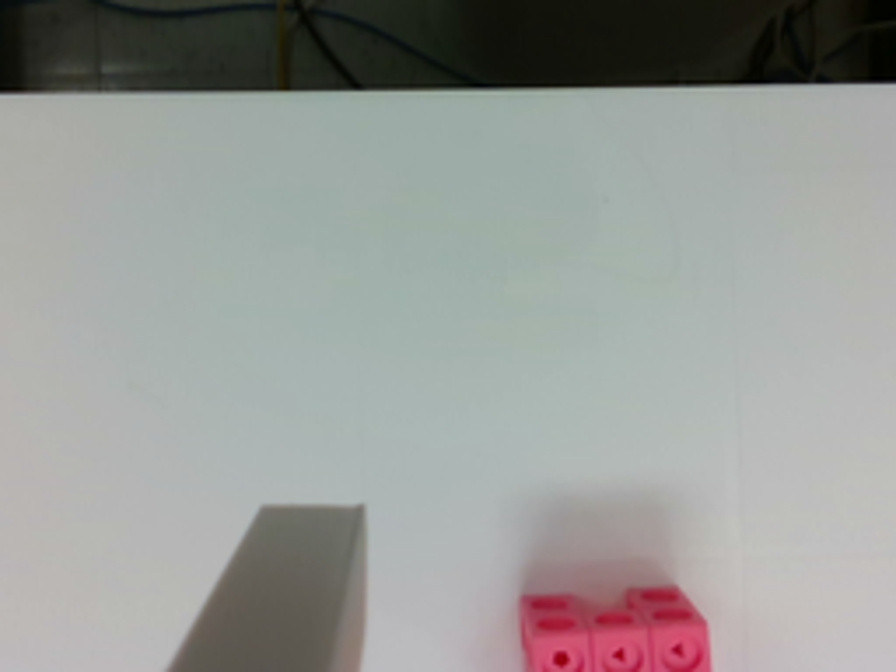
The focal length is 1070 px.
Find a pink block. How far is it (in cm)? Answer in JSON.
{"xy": [554, 631], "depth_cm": 36.2}
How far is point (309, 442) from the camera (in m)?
0.40
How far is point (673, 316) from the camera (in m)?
0.40
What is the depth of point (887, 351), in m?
0.40
